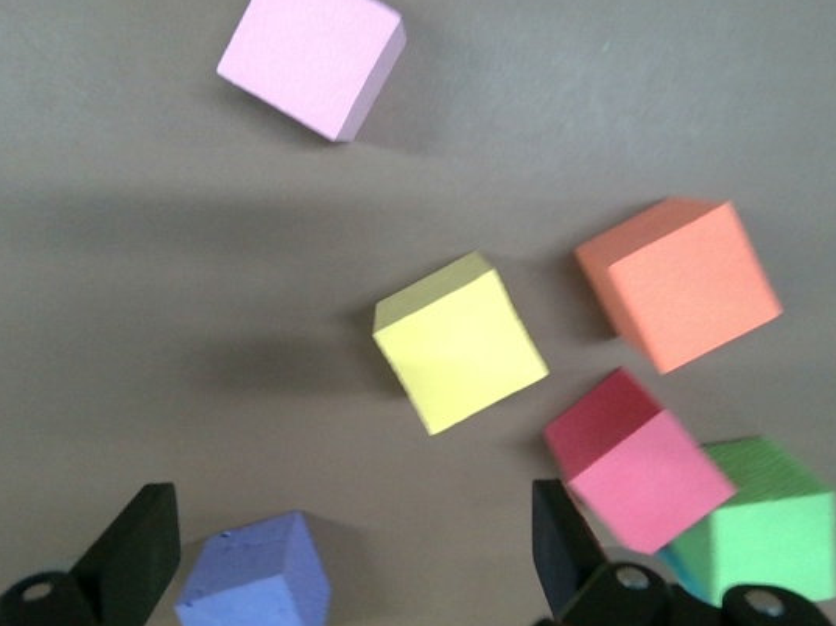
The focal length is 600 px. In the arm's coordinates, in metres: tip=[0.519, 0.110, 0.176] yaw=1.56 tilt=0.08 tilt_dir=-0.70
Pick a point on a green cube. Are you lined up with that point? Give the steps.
Green cube: pixel (758, 524)
Spot straight below the gripper: (384, 348)
Gap right in the image ≈ 0.186 m
Gap up in the image ≈ -0.095 m
Image right, in the arm's axes = (cos(yaw), sin(yaw)) = (cos(1.56), sin(1.56)) = (0.011, 1.000)
Image up, in the arm's axes = (-sin(yaw), cos(yaw)) = (-1.000, 0.011)
Move = gap right × image right + gap up × image up = 0.186 × (0.011, 1.000) + (-0.095) × (-1.000, 0.011) = (0.097, 0.185) m
Target = tip + move = (0.519, 0.110) + (0.097, 0.185) = (0.616, 0.295) m
Distance to move = √(0.097² + 0.185²) = 0.209 m
Lined up (within 0.02 m)? 0.209 ≥ 0.02, so no
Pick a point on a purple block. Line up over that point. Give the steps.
Purple block: pixel (254, 584)
Spot straight below the gripper: (384, 348)
Gap right in the image ≈ -0.072 m
Gap up in the image ≈ -0.130 m
Image right, in the arm's axes = (cos(yaw), sin(yaw)) = (cos(1.56), sin(1.56)) = (0.011, 1.000)
Image up, in the arm's axes = (-sin(yaw), cos(yaw)) = (-1.000, 0.011)
Move = gap right × image right + gap up × image up = -0.072 × (0.011, 1.000) + (-0.130) × (-1.000, 0.011) = (0.129, -0.073) m
Target = tip + move = (0.519, 0.110) + (0.129, -0.073) = (0.648, 0.037) m
Distance to move = √(0.129² + (-0.073)²) = 0.148 m
Lined up before the move (within 0.02 m)? 0.148 ≥ 0.02, so no
